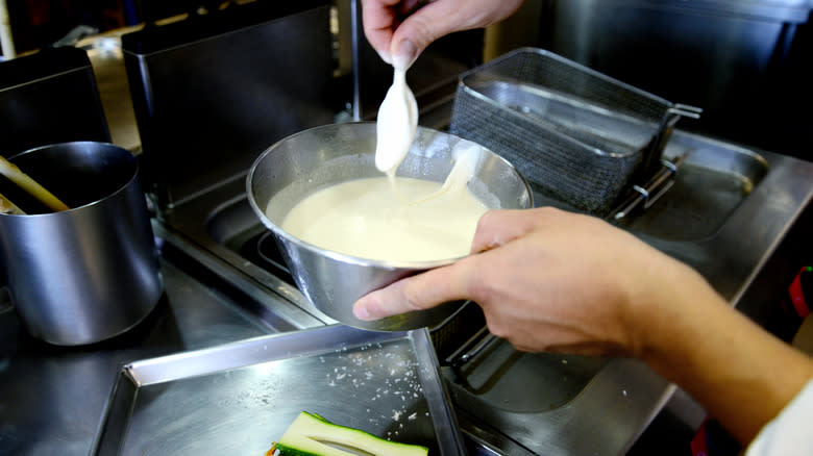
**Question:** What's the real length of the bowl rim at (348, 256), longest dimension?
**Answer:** I'd guess 220 mm.

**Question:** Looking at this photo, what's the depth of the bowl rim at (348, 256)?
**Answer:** Maybe 576 mm.

